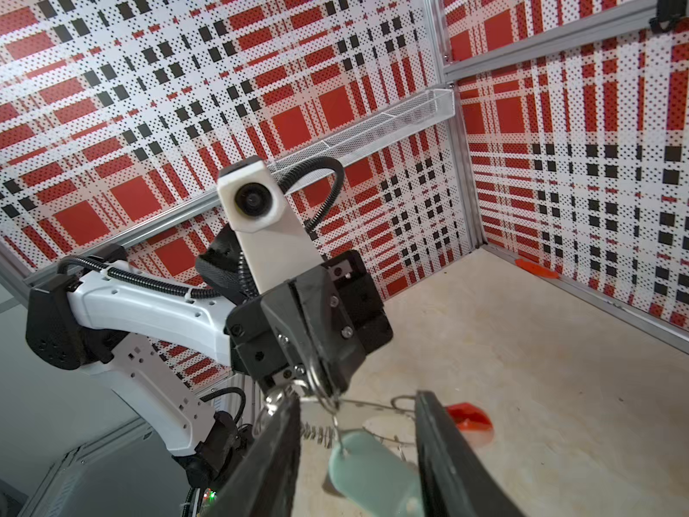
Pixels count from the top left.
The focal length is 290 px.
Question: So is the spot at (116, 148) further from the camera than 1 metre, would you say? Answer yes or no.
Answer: no

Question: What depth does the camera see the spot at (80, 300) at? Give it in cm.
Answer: The camera is separated from the spot at (80, 300) by 33.1 centimetres.

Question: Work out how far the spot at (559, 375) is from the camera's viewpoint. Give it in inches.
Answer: The range from the camera to the spot at (559, 375) is 18.7 inches.

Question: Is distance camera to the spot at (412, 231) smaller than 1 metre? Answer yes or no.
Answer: yes

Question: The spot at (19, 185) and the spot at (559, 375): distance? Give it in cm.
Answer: The spot at (19, 185) and the spot at (559, 375) are 104.0 centimetres apart.

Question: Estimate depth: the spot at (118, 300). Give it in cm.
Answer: The z-distance from the camera to the spot at (118, 300) is 33.0 centimetres.

